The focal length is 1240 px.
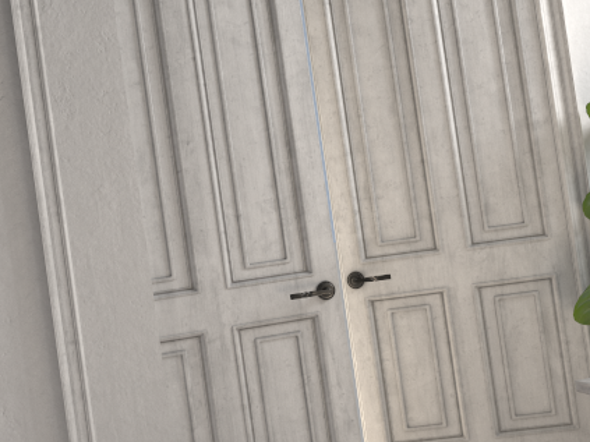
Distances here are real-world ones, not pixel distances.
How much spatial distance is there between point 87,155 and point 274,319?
103 cm

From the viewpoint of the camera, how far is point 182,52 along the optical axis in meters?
5.16

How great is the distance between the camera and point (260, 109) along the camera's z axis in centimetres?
525

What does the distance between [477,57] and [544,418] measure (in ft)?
5.42

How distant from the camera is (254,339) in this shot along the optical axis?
5216 millimetres

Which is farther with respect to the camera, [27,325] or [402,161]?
[402,161]

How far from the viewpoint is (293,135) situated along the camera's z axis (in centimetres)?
525

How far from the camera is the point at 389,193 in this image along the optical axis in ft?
18.6

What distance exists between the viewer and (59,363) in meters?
4.96

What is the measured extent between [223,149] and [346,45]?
0.88 meters

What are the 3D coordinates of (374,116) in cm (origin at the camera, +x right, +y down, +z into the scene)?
(37, -48, 566)

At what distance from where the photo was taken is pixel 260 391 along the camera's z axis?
5.22m

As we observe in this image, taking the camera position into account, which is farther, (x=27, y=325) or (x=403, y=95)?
(x=403, y=95)

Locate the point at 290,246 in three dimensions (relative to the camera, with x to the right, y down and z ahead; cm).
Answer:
(-2, 11, 526)

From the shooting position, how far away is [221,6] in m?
5.22

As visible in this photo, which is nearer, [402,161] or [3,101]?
[3,101]

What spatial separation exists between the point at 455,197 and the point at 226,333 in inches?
48.6

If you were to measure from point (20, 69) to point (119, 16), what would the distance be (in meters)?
0.48

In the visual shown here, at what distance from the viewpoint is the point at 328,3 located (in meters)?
5.68

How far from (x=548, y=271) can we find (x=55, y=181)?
220 centimetres

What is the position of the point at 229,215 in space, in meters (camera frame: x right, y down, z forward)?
(-0.27, -0.02, 5.20)
